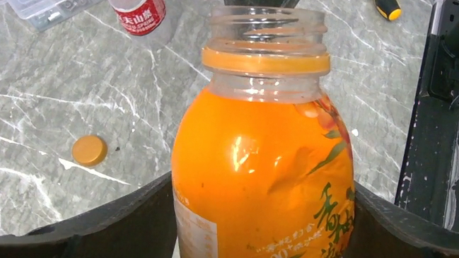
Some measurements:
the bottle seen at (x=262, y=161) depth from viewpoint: 3.2 in.
